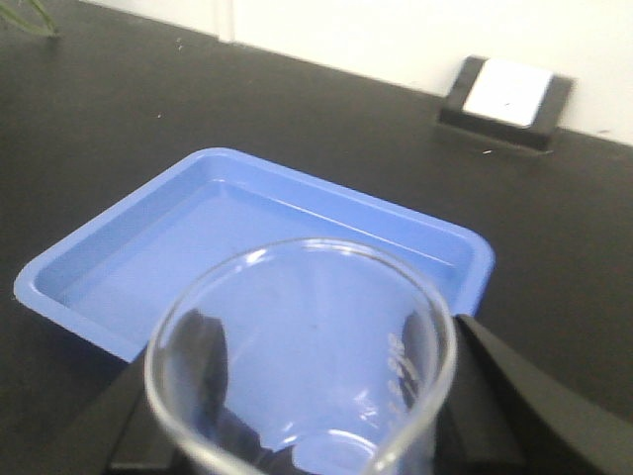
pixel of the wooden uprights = not in frame
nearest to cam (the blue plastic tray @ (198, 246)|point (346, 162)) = the blue plastic tray @ (198, 246)
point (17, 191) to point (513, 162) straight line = 56.6 cm
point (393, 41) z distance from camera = 74.7 cm
